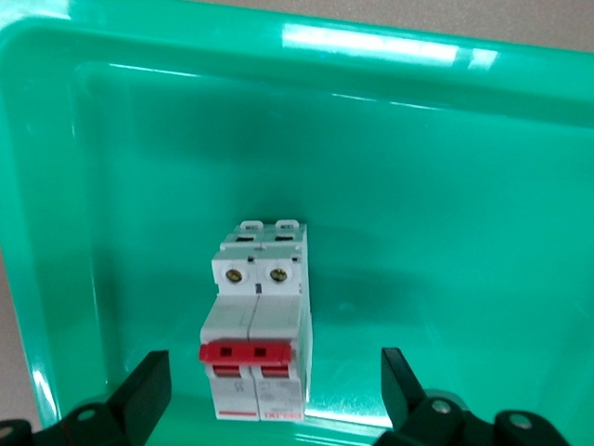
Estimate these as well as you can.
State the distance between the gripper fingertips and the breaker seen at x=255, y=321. 4.1 cm
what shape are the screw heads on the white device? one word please round
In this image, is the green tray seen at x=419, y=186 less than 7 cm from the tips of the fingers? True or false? False
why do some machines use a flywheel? a flywheel stores rotational energy to help keep the machine's speed steady.
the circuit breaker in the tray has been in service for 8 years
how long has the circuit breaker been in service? 8 years
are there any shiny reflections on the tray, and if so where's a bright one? yes, along the top rim
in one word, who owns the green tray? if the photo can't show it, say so unknown
